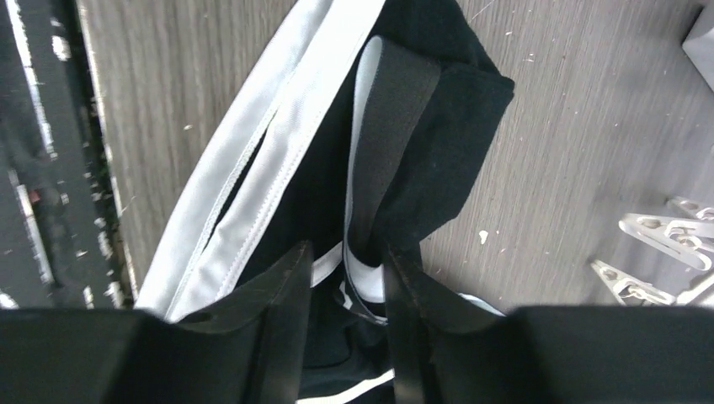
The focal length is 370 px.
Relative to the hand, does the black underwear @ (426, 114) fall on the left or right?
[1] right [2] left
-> 1
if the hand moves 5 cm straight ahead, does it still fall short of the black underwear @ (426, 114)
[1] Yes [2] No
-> 2
